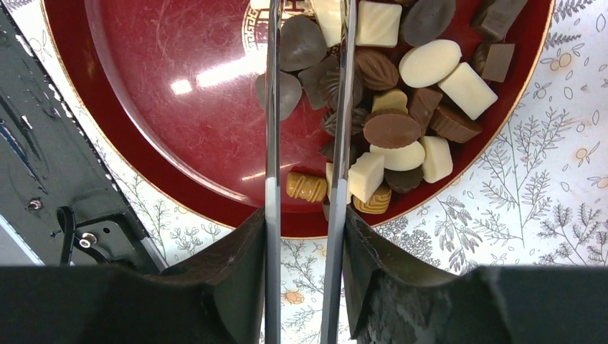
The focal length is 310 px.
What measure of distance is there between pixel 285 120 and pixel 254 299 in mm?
157

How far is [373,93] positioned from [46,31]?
0.234m

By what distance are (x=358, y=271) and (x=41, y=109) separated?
10.97 inches

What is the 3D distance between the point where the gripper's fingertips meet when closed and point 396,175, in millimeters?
105

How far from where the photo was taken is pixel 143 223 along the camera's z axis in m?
0.286

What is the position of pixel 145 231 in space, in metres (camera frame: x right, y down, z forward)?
(-0.152, 0.052, 0.289)

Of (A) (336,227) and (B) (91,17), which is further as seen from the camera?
(B) (91,17)

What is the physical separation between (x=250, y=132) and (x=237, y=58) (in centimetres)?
5.5

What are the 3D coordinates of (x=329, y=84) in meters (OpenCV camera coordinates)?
(0.014, -0.057, 0.197)

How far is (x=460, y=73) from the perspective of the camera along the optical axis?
0.656ft

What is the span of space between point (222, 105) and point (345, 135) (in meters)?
0.132

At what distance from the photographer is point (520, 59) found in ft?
0.629

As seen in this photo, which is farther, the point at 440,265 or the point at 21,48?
the point at 440,265

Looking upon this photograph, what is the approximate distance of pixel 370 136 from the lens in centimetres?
20.3

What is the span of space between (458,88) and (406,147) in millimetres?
50

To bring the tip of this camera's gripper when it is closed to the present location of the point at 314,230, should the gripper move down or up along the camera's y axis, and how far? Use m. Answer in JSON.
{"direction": "down", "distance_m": 0.027}

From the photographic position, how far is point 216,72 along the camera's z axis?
8.69 inches

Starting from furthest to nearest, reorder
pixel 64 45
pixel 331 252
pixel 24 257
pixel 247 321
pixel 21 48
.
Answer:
pixel 24 257
pixel 21 48
pixel 64 45
pixel 331 252
pixel 247 321

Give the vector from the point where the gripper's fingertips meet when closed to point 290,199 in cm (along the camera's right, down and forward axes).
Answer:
(-1.3, 0.2, 11.3)

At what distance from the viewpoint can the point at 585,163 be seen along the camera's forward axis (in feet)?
0.802

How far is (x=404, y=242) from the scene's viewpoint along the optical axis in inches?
11.20

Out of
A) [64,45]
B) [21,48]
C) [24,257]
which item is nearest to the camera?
[64,45]

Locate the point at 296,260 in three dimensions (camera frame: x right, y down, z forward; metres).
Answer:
(-0.010, 0.082, 0.298)

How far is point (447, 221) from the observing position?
0.895 ft

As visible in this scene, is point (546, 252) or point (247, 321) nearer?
point (247, 321)

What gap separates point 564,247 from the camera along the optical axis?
11.05 inches

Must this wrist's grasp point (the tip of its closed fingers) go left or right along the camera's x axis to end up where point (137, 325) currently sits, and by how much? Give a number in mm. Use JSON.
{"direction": "left", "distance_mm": 21}
